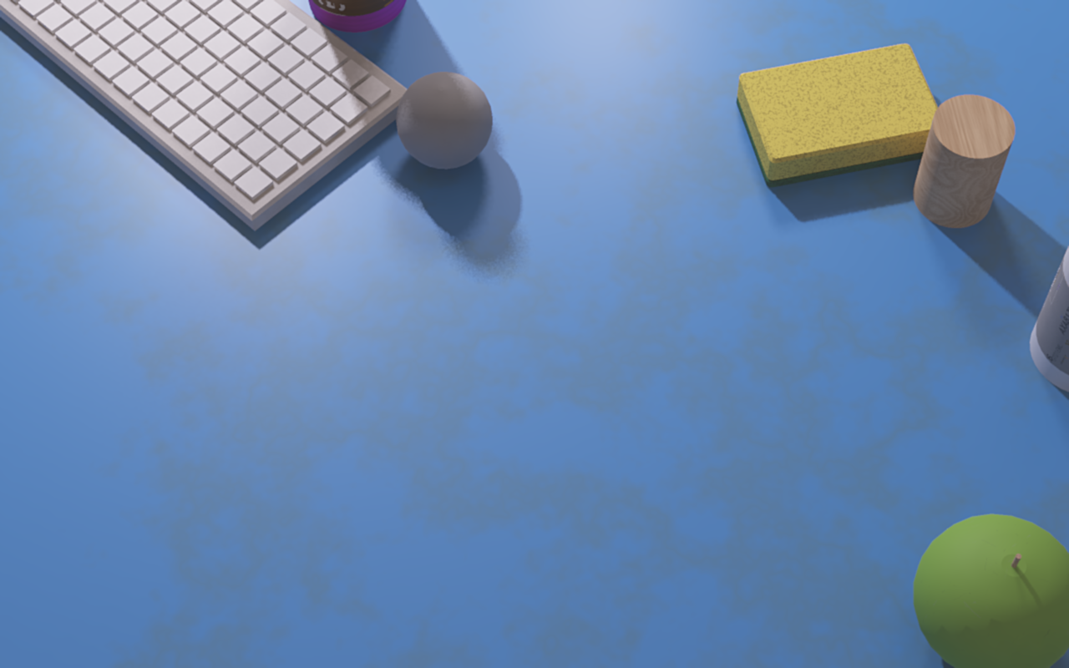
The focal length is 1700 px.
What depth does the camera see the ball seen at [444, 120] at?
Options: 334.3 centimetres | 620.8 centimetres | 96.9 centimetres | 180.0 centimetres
96.9 centimetres
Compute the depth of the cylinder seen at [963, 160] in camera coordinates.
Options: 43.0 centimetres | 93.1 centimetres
93.1 centimetres
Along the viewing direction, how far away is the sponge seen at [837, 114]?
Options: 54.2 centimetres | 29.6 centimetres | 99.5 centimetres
99.5 centimetres
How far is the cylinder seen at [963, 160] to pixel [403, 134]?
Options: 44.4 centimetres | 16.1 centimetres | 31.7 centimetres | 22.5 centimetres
31.7 centimetres
